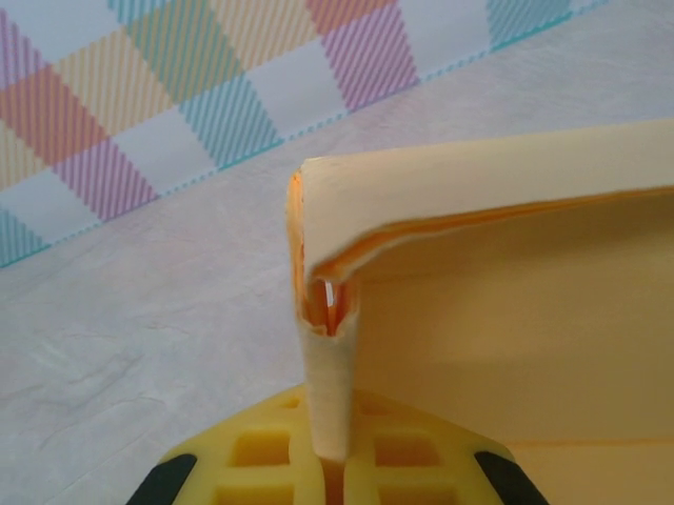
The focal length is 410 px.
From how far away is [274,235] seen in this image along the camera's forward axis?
0.359 m

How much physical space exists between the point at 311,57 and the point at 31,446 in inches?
16.87

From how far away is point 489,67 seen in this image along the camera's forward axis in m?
0.414

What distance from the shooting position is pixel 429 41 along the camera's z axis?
44.9 centimetres

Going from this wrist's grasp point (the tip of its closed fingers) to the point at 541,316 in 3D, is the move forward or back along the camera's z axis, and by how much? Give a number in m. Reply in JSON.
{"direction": "forward", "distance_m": 0.031}

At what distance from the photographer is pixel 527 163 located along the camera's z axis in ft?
0.209

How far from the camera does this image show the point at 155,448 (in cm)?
25.4

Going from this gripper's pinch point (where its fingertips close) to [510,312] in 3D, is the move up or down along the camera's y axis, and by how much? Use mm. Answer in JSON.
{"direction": "up", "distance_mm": 18}

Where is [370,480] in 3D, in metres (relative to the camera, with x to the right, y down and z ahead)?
(0.005, 0.031, 0.057)

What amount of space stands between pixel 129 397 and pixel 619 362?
29.5cm

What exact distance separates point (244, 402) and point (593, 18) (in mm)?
473

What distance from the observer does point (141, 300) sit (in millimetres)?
368

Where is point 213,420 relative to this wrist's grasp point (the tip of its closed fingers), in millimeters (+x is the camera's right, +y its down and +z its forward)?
(-73, 67, 161)

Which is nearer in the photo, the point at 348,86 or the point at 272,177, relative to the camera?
the point at 272,177

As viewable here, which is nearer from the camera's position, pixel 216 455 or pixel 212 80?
pixel 216 455

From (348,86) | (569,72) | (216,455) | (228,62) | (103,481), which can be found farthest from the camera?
(348,86)

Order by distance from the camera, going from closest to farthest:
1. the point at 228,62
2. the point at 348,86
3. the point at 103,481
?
the point at 103,481, the point at 228,62, the point at 348,86

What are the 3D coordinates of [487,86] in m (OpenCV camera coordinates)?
(0.149, -0.160, 0.392)

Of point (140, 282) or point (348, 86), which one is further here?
point (348, 86)

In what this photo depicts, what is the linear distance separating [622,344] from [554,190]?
0.100m

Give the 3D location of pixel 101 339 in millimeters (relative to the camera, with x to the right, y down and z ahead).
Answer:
(-196, 73, 351)

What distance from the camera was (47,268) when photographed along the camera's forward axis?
483 mm

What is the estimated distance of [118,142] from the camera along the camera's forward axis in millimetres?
476

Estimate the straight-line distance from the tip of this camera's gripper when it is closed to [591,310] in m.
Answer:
0.086

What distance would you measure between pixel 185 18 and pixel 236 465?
45.1 cm

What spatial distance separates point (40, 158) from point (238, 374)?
0.393 m

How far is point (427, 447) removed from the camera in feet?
0.224
